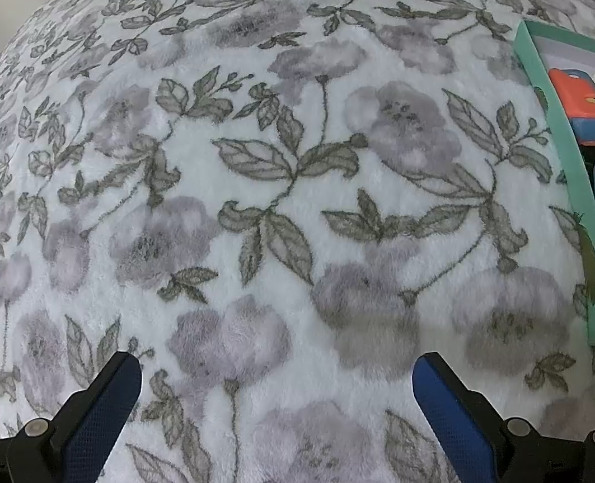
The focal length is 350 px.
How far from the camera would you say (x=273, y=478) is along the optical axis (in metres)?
0.14

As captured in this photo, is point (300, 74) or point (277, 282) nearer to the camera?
point (277, 282)

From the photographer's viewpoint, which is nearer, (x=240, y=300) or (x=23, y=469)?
(x=23, y=469)

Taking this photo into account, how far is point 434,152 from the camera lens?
0.19 m

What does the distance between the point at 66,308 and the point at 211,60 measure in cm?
21.8

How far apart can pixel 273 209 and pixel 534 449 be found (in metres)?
0.17

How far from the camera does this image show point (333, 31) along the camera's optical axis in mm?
234

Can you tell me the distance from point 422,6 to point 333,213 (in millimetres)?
216

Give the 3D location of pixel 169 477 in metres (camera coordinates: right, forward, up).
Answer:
(-0.070, 0.149, -0.132)

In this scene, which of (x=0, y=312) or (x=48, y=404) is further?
(x=0, y=312)

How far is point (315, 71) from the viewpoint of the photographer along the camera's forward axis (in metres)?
0.22

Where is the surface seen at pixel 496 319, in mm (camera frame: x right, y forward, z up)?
(104, 154, -39)

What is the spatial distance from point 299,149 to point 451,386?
15.6 centimetres

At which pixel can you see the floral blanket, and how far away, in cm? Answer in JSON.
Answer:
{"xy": [220, 188], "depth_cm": 20.2}

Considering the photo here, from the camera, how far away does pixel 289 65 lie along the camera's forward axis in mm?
228

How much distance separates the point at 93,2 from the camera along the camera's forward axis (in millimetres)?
354

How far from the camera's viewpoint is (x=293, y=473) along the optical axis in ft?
0.47

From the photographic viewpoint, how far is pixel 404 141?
7.61 inches
